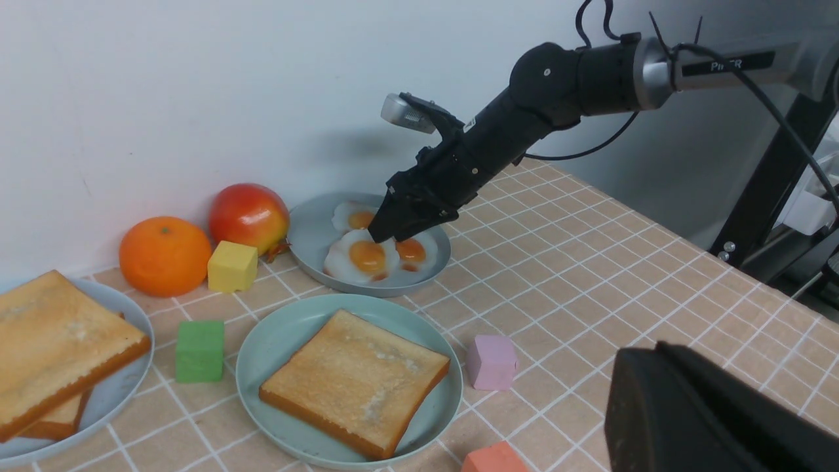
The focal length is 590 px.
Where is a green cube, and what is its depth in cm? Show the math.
Position in the image: (199, 349)
Opposite edges: (199, 321), (199, 382)
Apparent span = 382 - 321 = 61 px
Actual span ≈ 4.9 cm
Distance = focal length × actual span / apparent span = 590 × 4.9 / 61 = 47.4 cm
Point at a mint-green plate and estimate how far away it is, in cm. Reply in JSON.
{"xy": [290, 326], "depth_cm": 55.6}
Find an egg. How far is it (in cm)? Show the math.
Position in the image: (362, 261)
Opposite edges: (330, 246), (393, 270)
Apparent span = √((393 - 330)² + (270 - 246)²) = 67 px
Actual span ≈ 7.2 cm
Distance = focal length × actual span / apparent span = 590 × 7.2 / 67 = 63.4 cm
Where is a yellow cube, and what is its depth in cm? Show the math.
Position in the image: (231, 266)
Opposite edges: (207, 264), (256, 272)
Apparent span = √((256 - 207)² + (272 - 264)²) = 50 px
Actual span ≈ 4.7 cm
Distance = focal length × actual span / apparent span = 590 × 4.7 / 50 = 55.5 cm
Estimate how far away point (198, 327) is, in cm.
48.4
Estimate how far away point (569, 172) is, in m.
1.11
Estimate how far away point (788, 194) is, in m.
0.79
